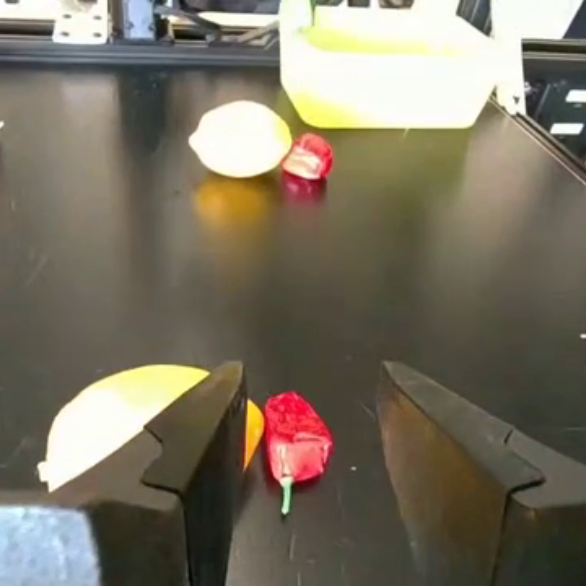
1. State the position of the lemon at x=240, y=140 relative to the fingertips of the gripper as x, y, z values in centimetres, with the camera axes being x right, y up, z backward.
(-3.1, 12.8, -25.6)
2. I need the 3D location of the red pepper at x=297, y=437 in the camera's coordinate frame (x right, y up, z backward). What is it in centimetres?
(1.1, -5.6, -21.2)
